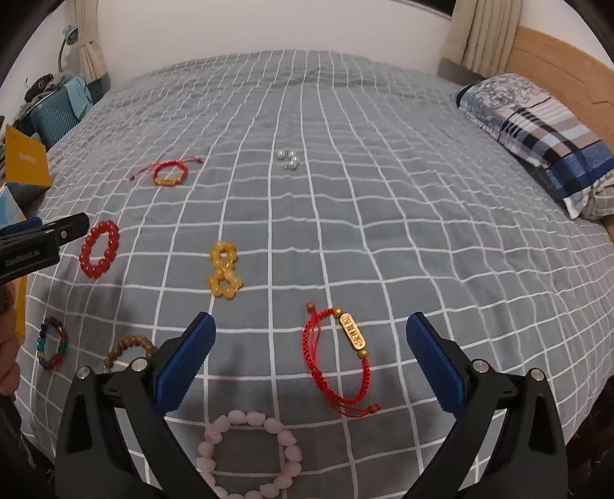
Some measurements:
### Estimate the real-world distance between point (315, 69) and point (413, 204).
Looks like 71.2 centimetres.

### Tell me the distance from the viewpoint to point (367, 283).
Approximately 19.9 centimetres.

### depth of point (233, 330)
It's roughly 16.4 centimetres from the lens.

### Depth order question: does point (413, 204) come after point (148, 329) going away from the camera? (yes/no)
yes

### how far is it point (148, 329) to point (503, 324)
About 33.1 centimetres, straight-line.

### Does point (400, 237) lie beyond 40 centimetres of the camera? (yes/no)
no

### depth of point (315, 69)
It's about 65.6 centimetres away.

